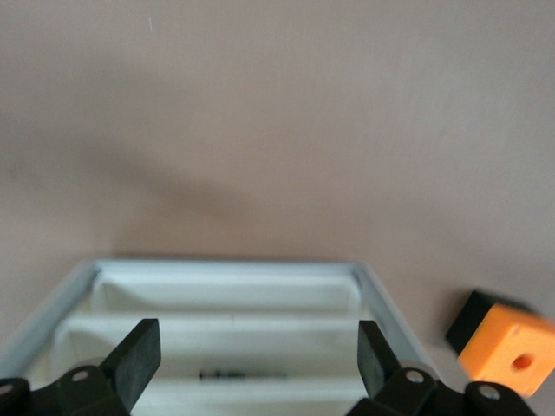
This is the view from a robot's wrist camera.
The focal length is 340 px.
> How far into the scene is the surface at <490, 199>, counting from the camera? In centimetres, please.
34.2
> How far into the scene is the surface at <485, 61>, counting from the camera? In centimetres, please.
29.3
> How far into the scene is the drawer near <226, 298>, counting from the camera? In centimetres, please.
33.9
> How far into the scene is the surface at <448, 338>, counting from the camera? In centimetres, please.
39.9
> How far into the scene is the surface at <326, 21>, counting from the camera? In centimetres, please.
27.5
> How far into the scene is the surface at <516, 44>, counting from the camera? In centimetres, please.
28.9
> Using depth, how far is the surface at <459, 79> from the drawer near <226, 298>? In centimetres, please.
30.0
